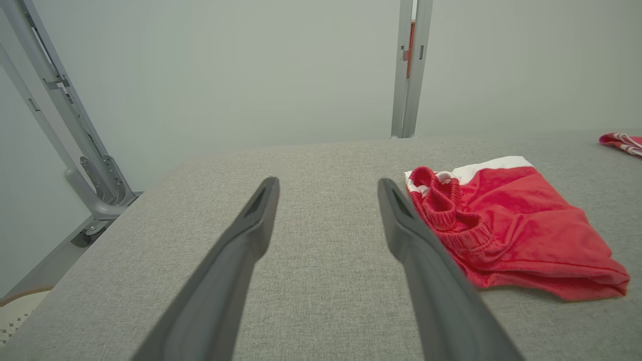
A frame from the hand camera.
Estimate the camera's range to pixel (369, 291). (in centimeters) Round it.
It's 21 centimeters away.

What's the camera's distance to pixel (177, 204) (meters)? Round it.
0.34 meters or so.

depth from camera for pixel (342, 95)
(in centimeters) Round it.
It's about 72 centimeters away.

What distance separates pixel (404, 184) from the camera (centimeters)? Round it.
Pixel (404, 184) sits about 33 centimeters away.

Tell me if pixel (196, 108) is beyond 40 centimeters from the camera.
Yes

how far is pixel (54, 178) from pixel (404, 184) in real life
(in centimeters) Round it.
Just about 96 centimeters.

